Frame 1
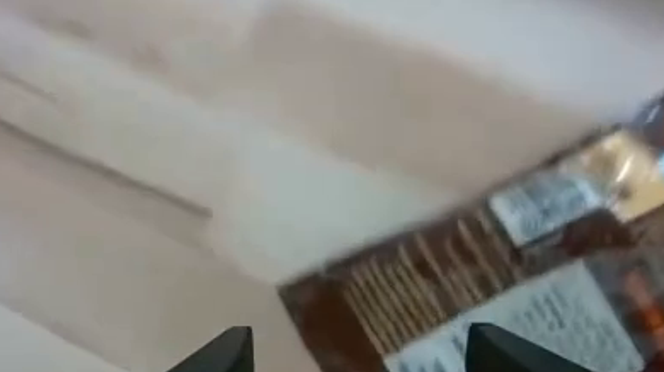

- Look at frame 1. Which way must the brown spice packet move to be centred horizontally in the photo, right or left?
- left
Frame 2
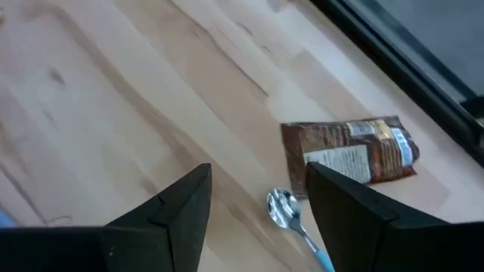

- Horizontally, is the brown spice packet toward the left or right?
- right
